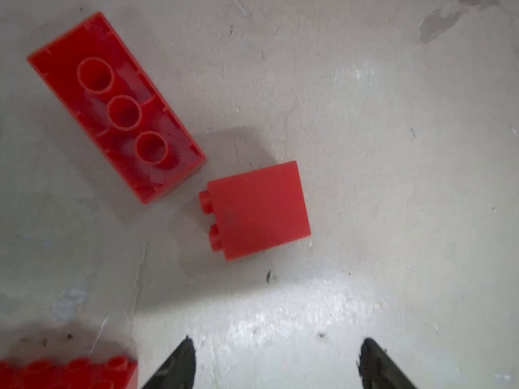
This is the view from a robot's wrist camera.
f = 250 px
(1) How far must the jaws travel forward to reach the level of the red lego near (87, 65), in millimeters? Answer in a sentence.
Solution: The fingertips would come level with the red lego near (87, 65) after a forward move of 50 millimeters.
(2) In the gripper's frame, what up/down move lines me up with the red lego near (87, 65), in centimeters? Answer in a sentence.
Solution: In the gripper's frame, the vertical correction needed to align with the red lego near (87, 65) is 9.0 centimeters up.
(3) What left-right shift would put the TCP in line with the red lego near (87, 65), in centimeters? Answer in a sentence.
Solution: The side-to-side move that centers the gripper on the red lego near (87, 65) is 7.3 centimeters left.
